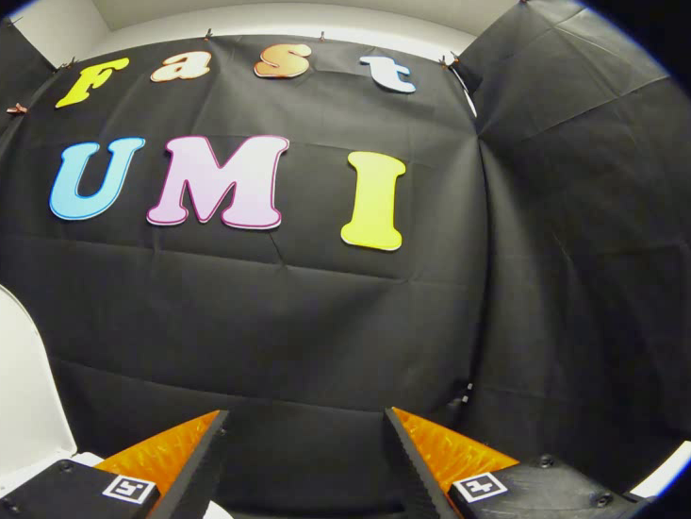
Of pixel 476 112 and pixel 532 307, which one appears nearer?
pixel 532 307

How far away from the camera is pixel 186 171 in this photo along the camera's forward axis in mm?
779

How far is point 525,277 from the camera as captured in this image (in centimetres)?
73.4

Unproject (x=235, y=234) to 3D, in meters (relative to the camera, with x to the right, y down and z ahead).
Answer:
(-0.281, -0.078, 0.758)

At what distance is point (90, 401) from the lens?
1.788 ft

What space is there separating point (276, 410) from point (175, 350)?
1.008 ft

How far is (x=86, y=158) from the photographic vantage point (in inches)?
28.43

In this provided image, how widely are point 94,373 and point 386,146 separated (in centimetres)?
115.8

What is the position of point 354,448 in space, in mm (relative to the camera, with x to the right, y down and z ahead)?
(40, 561, 666)

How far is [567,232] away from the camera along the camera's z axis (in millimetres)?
621

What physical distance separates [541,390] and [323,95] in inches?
47.94

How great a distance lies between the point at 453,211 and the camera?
0.89 metres

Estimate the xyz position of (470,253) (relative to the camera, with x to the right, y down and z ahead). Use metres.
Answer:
(0.370, -0.028, 0.861)

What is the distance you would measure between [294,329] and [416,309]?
1.067ft

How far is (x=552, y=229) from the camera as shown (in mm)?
668

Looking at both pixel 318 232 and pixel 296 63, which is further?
pixel 296 63

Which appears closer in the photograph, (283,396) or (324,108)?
(283,396)

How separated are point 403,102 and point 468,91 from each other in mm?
342

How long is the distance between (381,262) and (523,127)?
0.68 meters

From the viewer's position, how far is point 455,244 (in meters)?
0.86

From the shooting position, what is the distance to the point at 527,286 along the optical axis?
0.72 meters
